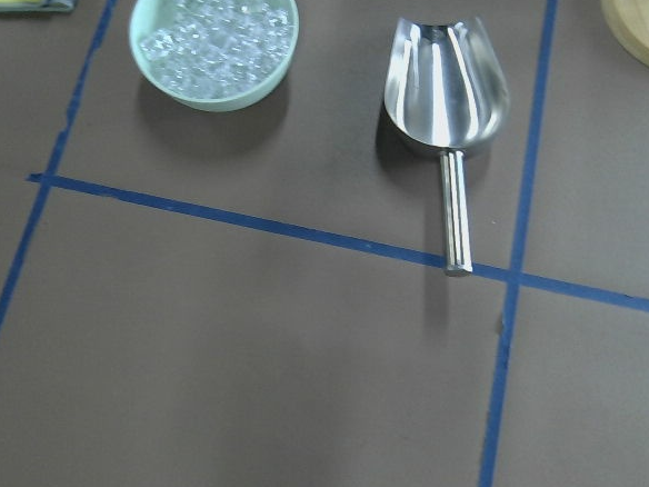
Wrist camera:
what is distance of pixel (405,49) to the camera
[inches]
17.0 in
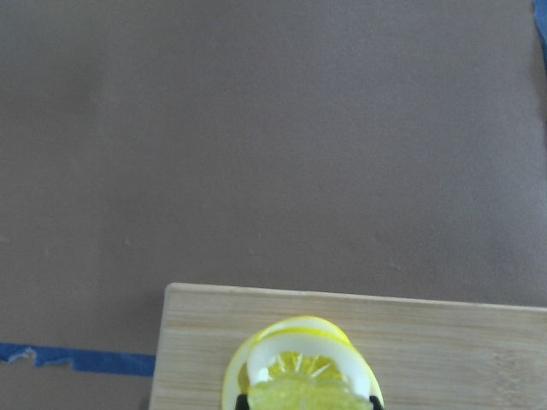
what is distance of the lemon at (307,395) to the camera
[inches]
4.7 in
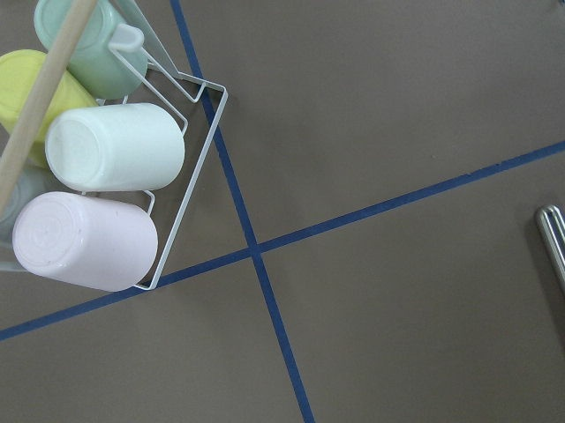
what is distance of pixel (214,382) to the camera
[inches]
16.1 in
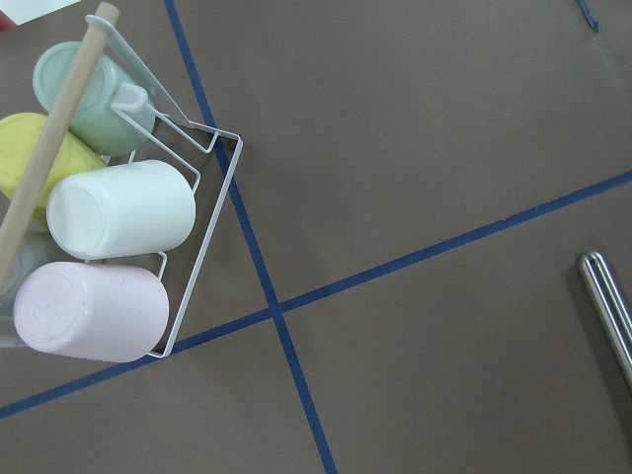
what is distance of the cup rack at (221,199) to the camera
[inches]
18.2 in
